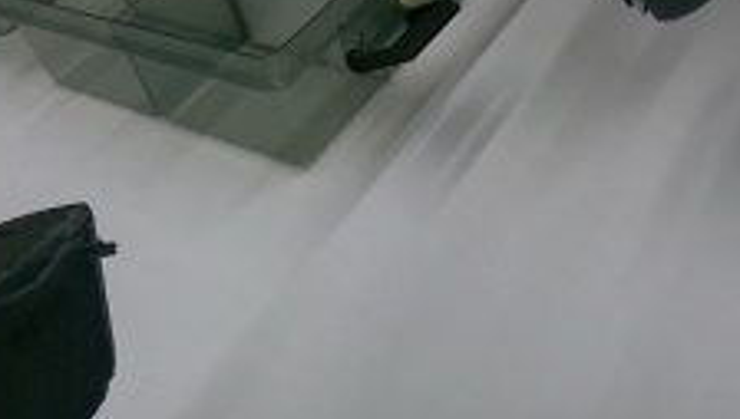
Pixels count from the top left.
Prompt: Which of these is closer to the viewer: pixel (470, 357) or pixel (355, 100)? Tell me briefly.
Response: That would be pixel (470, 357).

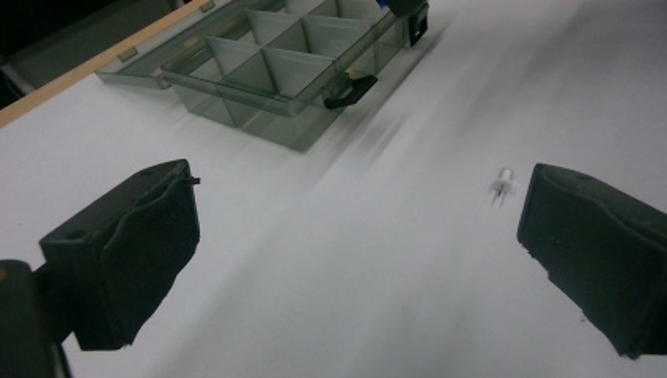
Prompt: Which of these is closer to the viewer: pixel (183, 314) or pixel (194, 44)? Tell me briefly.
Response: That would be pixel (183, 314).

